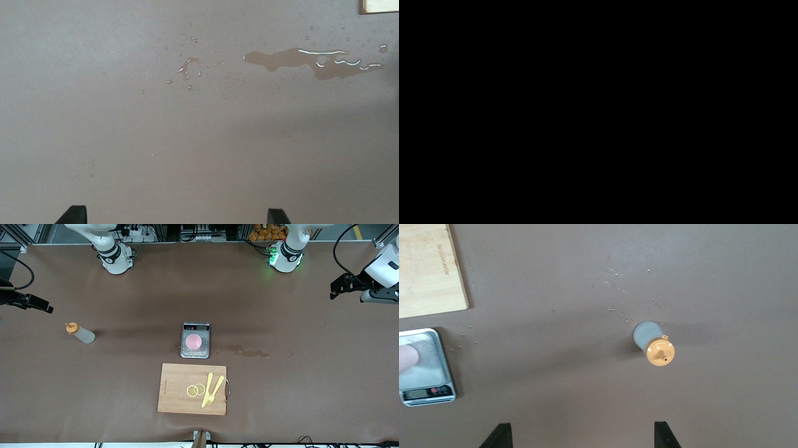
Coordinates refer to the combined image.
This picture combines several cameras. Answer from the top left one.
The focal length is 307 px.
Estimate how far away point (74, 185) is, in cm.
65.9
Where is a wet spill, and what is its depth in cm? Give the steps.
Location: (313, 62)
Endpoints: (243, 60), (382, 68)
Span in pixels = √((382 − 243)² + (68 − 60)²) = 139 px
True span ≈ 27.7 cm
Depth = focal length × true span / span in pixels = 307 × 27.7 / 139 = 61.2 cm
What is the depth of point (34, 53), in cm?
60.6
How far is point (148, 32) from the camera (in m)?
0.596
